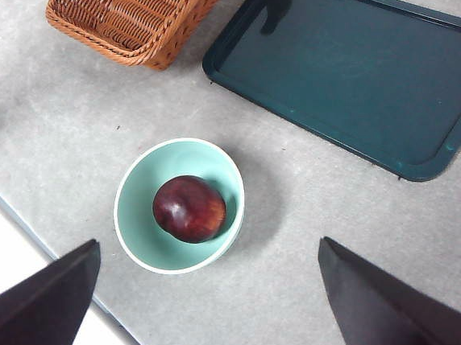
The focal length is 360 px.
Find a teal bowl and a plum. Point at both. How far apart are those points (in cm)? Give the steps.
Teal bowl: pixel (132, 225), depth ≈ 33.7 cm
Plum: pixel (188, 207), depth ≈ 30.4 cm
Gap across the image ≈ 5.8 cm
Depth gap = 33.7 − 30.4 = 3.3 cm
Straight-line distance = √(gap across the image² + depth gap²) = √(5.8² + 3.3²) = 6.7 cm
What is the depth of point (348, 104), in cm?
34.9
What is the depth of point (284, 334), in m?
0.301
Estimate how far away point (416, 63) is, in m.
0.343
